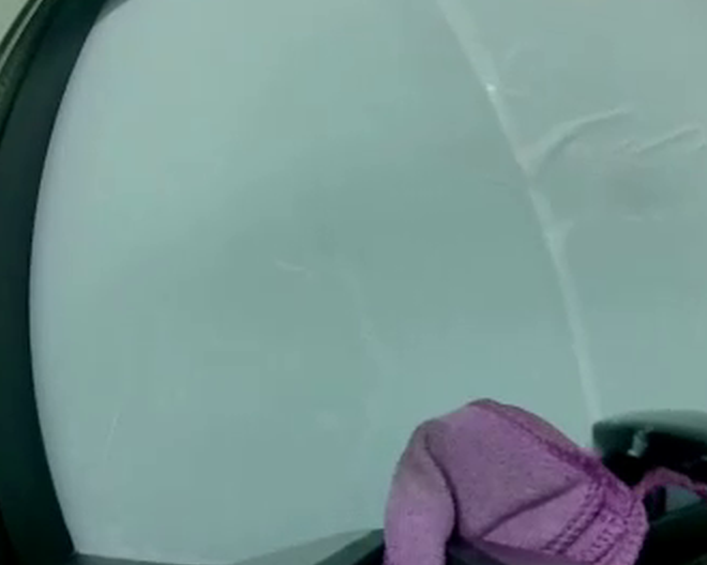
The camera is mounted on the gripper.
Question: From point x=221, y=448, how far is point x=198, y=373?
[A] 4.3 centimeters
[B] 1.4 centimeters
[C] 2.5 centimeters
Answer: A

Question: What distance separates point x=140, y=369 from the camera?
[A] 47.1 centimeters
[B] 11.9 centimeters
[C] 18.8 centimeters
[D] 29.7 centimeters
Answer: C

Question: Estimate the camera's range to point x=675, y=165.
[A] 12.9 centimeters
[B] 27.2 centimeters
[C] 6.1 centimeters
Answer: A

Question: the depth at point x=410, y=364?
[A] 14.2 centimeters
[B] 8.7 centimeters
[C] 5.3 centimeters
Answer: A

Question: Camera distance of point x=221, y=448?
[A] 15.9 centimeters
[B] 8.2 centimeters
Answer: A

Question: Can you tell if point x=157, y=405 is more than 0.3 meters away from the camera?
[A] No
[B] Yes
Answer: A

